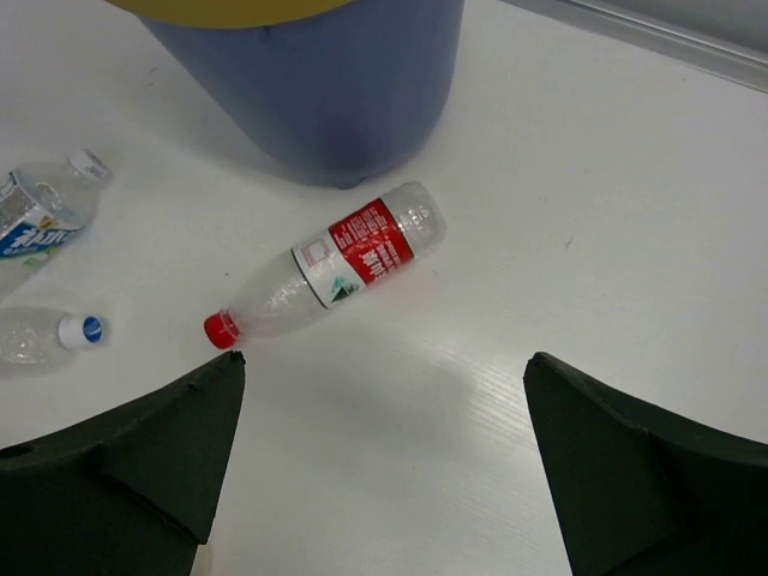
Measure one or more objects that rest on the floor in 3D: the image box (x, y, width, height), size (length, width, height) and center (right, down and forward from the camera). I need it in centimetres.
clear plastic bottle: [204, 182, 241, 167], [22.3, 6.4, 6.0], [-5.3, -1.2, 42.2] cm

